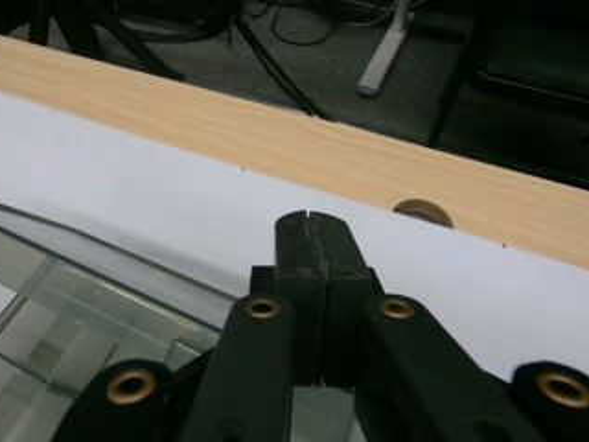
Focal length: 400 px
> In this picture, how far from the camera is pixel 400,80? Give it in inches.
55.7
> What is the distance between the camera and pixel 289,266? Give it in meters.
0.083
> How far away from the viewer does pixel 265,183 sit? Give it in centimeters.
31.9
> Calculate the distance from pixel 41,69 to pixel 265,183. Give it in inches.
12.5
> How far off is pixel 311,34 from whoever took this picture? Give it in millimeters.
1556
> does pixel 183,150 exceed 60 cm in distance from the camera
no
